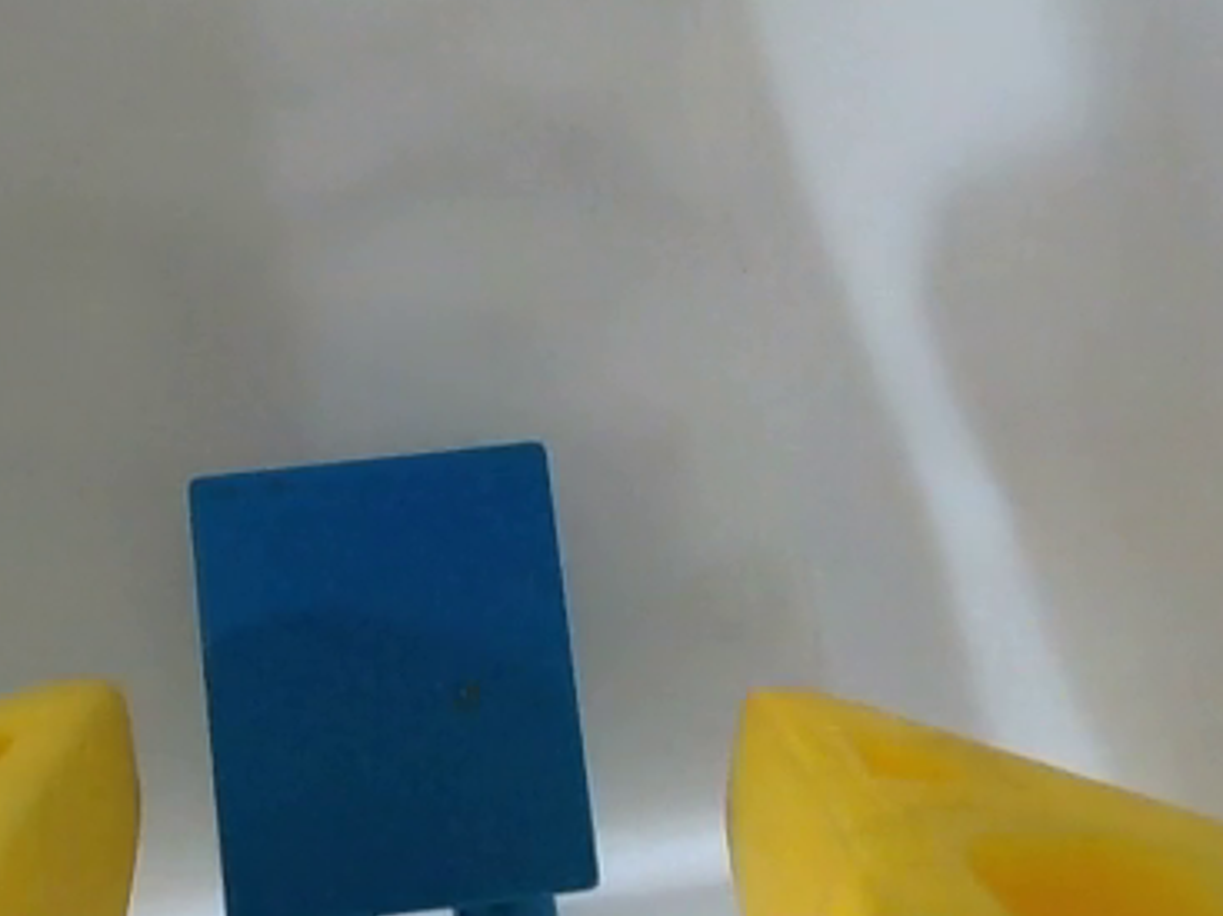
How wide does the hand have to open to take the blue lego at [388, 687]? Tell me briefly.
For the blue lego at [388, 687], the width is 3.2 centimeters.

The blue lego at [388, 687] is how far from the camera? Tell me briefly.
From the viewpoint of this photo, the blue lego at [388, 687] is 11.3 centimeters away.

